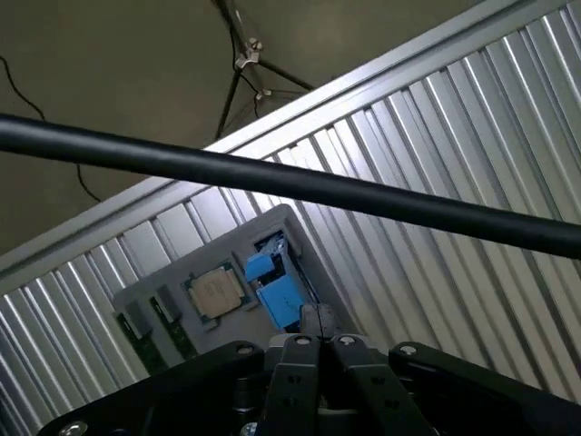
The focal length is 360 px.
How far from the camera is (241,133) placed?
0.353 meters

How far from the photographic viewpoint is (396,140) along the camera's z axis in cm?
34.7

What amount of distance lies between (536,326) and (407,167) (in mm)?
208

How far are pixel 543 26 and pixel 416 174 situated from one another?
7.21 inches

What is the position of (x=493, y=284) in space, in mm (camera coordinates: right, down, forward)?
(204, 63, 355)

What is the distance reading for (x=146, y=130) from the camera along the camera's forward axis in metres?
1.191

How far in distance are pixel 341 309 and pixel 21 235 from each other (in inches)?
52.30

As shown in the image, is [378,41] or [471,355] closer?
[471,355]

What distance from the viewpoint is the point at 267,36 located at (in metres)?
1.171

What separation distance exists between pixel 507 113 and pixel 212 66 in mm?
1025

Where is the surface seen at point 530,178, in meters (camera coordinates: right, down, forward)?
(0.235, -0.042, 0.346)

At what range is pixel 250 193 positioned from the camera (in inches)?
14.04

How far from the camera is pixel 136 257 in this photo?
0.365 meters

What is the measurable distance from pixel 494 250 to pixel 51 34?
4.830 ft

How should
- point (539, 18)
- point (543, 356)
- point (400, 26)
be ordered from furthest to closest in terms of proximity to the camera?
point (400, 26) → point (543, 356) → point (539, 18)

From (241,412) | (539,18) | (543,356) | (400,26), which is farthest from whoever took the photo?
(400,26)

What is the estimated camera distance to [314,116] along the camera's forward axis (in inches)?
13.73

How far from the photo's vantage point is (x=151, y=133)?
46.84 inches

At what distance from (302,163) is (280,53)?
958mm

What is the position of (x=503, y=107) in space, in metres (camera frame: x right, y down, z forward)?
(0.206, -0.111, 0.342)

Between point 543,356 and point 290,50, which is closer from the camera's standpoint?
point 543,356

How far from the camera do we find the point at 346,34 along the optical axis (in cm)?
116.0

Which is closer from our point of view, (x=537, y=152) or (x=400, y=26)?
(x=537, y=152)
